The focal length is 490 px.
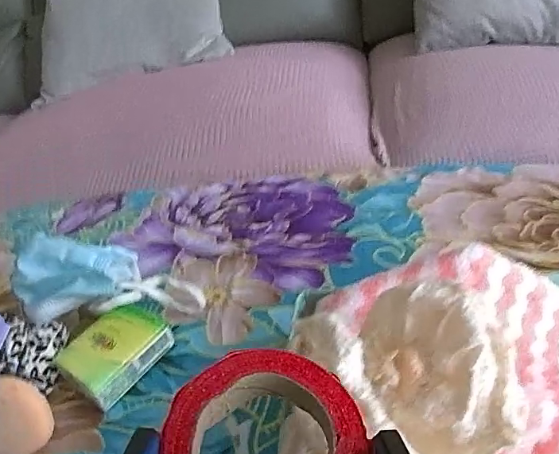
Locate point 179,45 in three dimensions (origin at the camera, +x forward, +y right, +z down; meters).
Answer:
(0.825, -0.174, -0.330)

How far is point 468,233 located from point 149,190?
12.13 inches

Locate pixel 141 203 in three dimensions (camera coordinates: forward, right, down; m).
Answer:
(0.456, -0.132, -0.025)

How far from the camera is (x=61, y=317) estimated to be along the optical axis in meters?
0.318

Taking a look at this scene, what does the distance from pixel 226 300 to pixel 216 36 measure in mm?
657

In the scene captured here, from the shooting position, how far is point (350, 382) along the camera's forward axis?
0.490ft

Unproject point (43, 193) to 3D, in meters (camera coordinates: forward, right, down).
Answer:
(0.539, -0.281, -0.048)

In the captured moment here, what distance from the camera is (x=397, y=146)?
52.4 centimetres

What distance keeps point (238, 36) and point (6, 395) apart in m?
0.839

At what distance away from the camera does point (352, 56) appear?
867mm

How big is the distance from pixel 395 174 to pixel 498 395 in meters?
0.302

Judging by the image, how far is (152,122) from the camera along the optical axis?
2.054ft

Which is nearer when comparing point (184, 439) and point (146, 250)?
point (184, 439)

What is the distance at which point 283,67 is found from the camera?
0.732 m

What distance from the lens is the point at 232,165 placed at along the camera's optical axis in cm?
50.5

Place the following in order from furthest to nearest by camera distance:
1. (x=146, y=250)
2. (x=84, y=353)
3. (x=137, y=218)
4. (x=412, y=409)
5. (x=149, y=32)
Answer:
(x=149, y=32), (x=137, y=218), (x=146, y=250), (x=84, y=353), (x=412, y=409)

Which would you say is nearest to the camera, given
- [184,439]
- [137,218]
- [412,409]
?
[184,439]

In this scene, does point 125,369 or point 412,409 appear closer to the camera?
point 412,409

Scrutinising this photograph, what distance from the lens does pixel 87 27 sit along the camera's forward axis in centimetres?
85.4

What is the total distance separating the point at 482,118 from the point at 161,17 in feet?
1.990

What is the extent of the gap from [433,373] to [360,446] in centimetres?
5.4

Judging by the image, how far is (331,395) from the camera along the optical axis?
0.381 ft

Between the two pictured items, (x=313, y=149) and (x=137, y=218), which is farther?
(x=313, y=149)
